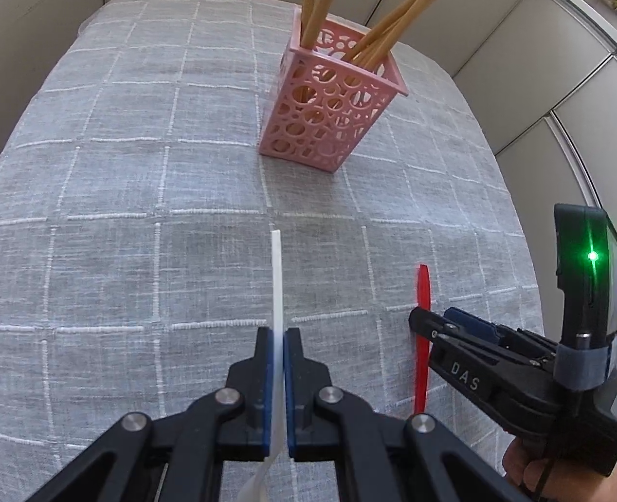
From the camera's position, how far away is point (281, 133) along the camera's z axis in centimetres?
19.0

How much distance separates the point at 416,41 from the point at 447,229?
3.141ft

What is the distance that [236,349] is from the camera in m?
0.152

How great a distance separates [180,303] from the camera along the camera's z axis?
14.9 cm

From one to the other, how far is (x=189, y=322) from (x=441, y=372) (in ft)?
0.480

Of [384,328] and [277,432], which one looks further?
[384,328]

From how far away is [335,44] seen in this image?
0.595ft

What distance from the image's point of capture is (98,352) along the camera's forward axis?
12.1 centimetres

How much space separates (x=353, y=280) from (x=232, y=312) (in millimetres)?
81

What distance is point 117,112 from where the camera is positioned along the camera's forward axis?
17.5 centimetres

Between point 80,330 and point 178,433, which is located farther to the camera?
point 80,330

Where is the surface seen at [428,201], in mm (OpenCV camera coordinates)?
(111, -46, 260)

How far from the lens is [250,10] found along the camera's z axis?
0.293 m

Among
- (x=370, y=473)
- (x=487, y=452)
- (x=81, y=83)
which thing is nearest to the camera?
(x=370, y=473)

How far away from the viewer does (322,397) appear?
0.073 meters

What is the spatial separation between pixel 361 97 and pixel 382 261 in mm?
112

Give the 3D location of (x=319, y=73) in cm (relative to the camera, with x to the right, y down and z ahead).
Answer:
(0.8, -9.8, 14.6)

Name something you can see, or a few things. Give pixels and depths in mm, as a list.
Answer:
- tablecloth (122, 199): 154 mm
